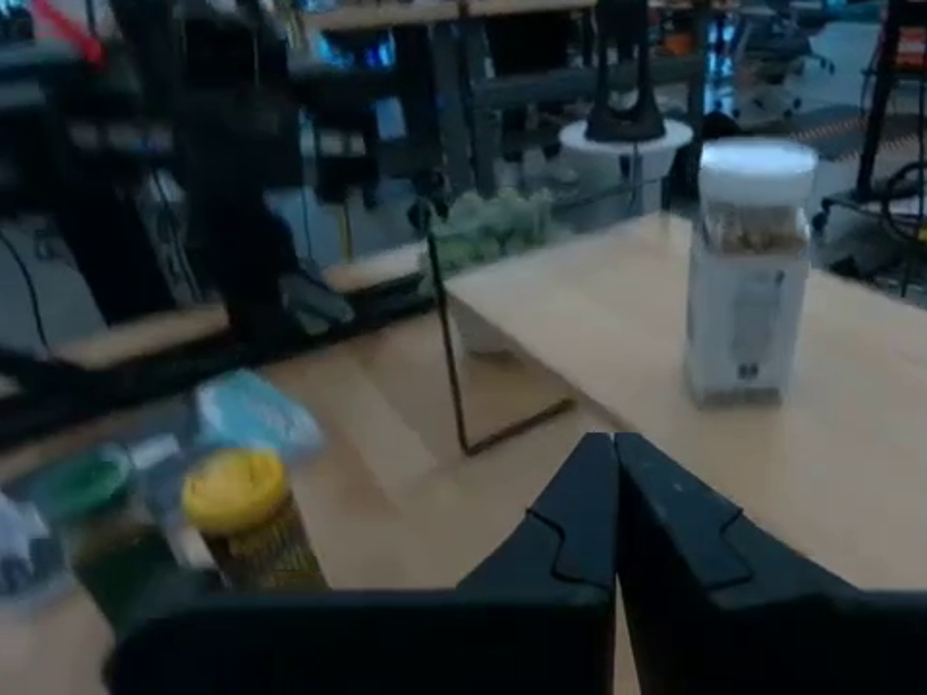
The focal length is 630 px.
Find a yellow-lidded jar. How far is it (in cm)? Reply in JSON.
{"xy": [242, 510], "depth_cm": 30.3}
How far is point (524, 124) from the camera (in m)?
3.260
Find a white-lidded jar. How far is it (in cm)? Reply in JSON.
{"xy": [756, 170], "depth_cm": 23.7}
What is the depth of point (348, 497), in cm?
45.2
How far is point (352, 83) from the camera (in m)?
0.442
